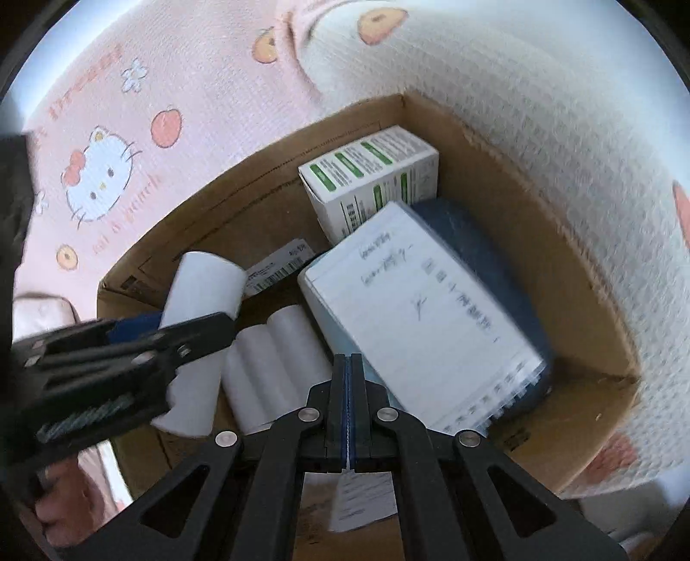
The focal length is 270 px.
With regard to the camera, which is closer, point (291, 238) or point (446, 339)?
point (446, 339)

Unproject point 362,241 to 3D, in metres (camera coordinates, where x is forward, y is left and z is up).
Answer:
(0.170, -0.012, 0.031)

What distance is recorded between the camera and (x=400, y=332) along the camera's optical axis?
0.15 meters

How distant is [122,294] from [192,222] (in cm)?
9.8

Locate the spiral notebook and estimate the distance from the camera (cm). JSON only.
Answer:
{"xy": [427, 310], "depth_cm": 14.6}

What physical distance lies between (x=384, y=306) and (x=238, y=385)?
0.656 feet

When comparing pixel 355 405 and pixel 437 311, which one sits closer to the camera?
pixel 355 405

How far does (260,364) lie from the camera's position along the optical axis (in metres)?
0.27

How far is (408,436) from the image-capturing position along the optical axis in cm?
6.6

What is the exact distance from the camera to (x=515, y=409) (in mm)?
126

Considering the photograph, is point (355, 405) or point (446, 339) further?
point (446, 339)

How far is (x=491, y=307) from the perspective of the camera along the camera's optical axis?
5.26 inches

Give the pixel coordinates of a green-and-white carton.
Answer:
[371,172]

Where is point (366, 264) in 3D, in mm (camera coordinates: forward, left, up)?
(165, -14, 16)

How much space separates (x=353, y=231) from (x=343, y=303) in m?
0.06

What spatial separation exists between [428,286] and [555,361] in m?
0.11

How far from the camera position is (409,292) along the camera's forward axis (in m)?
0.15

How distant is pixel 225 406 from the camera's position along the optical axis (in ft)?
0.86

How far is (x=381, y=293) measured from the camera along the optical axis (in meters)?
0.16
